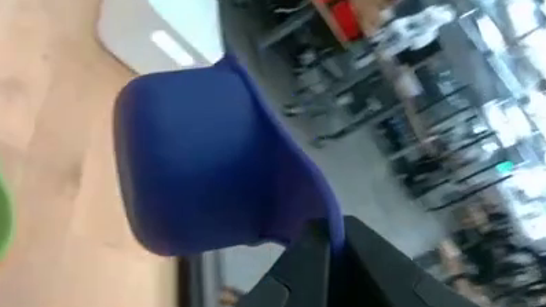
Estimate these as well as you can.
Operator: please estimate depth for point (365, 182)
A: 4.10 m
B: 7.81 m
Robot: A
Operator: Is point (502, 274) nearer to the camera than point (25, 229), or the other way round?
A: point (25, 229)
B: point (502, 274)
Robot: A
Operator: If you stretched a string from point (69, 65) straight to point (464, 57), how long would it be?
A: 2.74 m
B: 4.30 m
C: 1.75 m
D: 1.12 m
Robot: B
